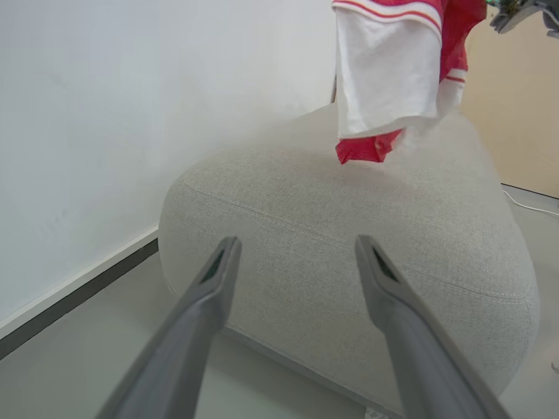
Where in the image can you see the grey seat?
[354,233]

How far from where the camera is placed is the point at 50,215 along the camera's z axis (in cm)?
51.4

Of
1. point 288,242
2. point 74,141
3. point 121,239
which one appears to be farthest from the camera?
point 121,239

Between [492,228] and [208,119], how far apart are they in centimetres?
71.4

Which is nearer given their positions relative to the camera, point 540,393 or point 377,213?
point 377,213

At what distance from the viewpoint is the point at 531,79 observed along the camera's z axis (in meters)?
1.150

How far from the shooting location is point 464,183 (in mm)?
446

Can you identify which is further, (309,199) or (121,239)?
(121,239)

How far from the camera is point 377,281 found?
3.16 inches

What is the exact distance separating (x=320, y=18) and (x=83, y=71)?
1063 mm

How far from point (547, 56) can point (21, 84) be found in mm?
1692

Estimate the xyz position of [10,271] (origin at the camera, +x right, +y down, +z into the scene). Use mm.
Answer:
(-460, 106, 477)

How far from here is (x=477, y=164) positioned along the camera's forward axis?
1.711ft

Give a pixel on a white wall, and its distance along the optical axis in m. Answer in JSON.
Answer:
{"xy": [34, 145], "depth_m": 0.461}

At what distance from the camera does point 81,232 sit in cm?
57.9

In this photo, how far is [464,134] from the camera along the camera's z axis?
0.670m

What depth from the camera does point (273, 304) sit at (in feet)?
1.296

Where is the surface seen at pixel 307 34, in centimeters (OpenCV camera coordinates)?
(11.7, -71.5, 116.6)

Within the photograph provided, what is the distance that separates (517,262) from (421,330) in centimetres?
37.9
